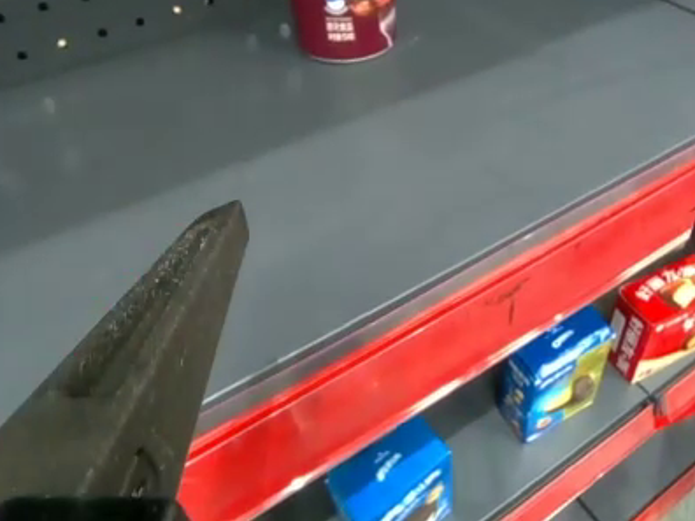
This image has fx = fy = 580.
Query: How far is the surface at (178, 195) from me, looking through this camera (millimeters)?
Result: 280 millimeters
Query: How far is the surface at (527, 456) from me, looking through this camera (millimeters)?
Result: 574 millimeters
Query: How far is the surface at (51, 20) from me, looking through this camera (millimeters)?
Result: 352 millimeters
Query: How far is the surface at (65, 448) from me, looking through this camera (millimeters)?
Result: 77 millimeters
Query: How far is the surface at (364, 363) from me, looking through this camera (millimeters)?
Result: 214 millimeters
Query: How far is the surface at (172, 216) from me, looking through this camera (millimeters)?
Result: 270 millimeters
